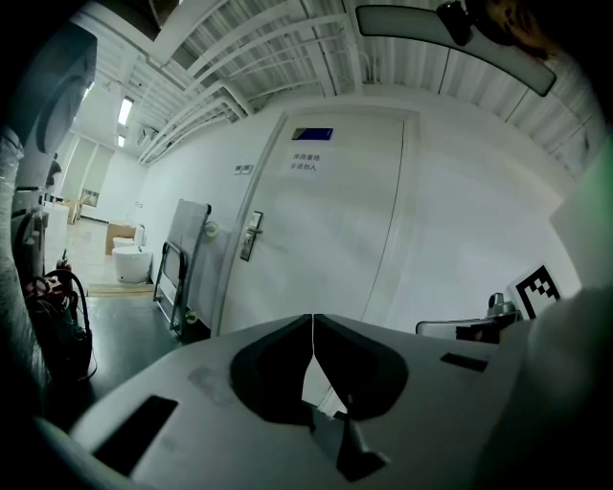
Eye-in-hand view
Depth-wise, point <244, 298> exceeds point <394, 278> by 242 millimetres.
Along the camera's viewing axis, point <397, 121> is 695 millimetres out.
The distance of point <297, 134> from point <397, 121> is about 706 millimetres.
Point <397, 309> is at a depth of 588 millimetres.
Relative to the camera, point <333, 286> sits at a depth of 706 millimetres.
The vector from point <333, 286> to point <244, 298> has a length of 580 millimetres.
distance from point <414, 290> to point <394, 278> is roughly 116 millimetres
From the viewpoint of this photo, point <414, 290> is 576 millimetres away.
